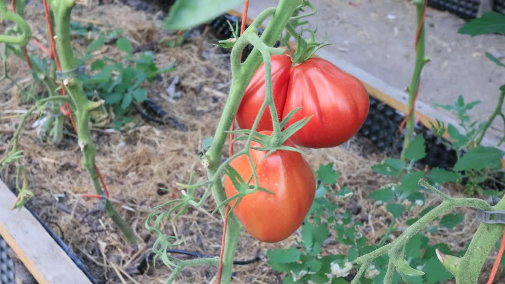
**Need the plastic plant clip near (70, 73)'s length.**
0.035 m

**how wide would u say the ripe red tomato near (279, 182) is**
0.074 m

**How much does the tomato calyx near (275, 137) measure along its longest side?**
0.064 m

**Please tell me whether the plastic plant clip near (70, 73) or the ripe red tomato near (279, 182) is farther from the camera.**
The plastic plant clip

**Can you tell how far the tomato calyx near (275, 137) is from the camera?**
0.538 m

